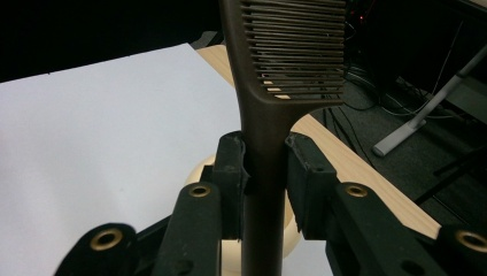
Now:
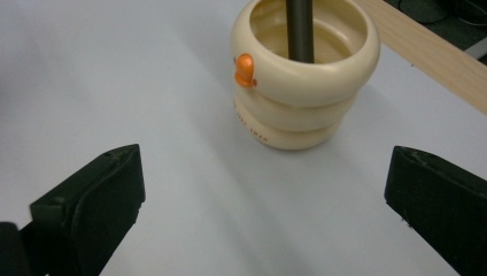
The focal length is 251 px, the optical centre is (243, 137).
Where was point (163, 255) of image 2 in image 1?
out of view
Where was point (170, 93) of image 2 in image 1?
[119, 219]
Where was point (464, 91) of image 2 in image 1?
hidden
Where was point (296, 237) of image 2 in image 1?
out of view
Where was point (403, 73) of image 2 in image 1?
hidden
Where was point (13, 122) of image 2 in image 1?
out of view
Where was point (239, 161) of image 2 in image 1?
out of view
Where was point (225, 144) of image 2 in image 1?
out of view
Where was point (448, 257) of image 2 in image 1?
on the gripper
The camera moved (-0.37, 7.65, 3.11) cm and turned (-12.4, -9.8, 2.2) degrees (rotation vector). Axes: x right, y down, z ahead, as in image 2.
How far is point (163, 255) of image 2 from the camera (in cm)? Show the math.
Match in image 1: out of view, so can't triangulate
Estimated depth ≈ 18.9 cm
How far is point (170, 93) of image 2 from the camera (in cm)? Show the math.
Match in image 1: (119, 219)
Lens distortion: small
Without the rotation = (119, 219) rotated by (12.4, 9.8, -2.2) degrees = (175, 162)
Parallax in y = 162 − 93 = 69 px
Pixels from centre = 162 − 137 = 25 px
Depth = (focal length × move down − pixels from centre × move ahead) / parallax = (251 × 7.65 − 25 × 3.11) / 69 = (1920.15 − 77.75) / 69 = 1842.4 / 69 = 26.7 cm
